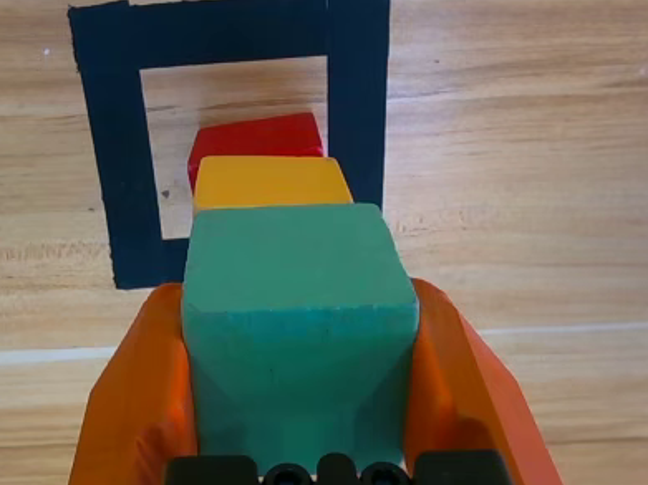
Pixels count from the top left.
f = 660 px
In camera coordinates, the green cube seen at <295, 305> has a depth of 0.109 metres.
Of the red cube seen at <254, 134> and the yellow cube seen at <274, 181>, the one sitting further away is the red cube.
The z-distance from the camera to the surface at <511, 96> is 0.230 metres.
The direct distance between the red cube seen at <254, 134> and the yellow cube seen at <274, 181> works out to 0.061 metres.
